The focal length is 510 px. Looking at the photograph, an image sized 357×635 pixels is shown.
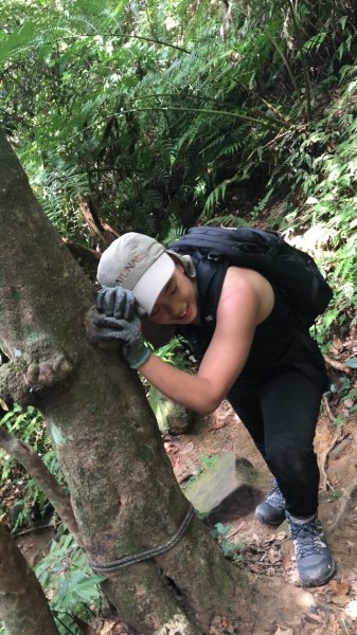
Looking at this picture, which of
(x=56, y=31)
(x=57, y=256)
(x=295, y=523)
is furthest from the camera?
(x=56, y=31)

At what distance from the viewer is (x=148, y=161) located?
6.54 metres

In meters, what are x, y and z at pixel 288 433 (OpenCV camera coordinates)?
(0.49, 0.51, 2.25)

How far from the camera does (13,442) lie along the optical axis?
2.13 metres

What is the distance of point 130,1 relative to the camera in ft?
22.7

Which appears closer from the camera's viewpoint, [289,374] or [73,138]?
[289,374]

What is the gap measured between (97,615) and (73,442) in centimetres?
93

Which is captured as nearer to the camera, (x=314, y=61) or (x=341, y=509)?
(x=341, y=509)

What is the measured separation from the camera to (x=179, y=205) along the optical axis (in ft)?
21.9

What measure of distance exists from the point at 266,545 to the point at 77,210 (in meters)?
4.80

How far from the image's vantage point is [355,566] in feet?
7.77

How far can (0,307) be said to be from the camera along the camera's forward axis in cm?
176

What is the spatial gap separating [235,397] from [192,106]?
4295 mm

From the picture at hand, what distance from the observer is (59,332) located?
5.80 feet

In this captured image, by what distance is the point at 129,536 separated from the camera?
6.26 feet

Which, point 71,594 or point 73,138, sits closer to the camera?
point 71,594

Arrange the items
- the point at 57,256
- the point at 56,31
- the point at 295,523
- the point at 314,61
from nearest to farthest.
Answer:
1. the point at 57,256
2. the point at 295,523
3. the point at 56,31
4. the point at 314,61

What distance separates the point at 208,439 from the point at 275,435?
7.90ft

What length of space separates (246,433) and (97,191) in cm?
380

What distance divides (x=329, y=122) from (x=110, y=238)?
2.71 metres

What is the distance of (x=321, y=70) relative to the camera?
5.99 m

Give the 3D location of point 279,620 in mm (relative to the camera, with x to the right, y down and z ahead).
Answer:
(406, 1224, 2057)

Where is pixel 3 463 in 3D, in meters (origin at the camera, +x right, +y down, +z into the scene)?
(-1.92, 1.60, 5.61)
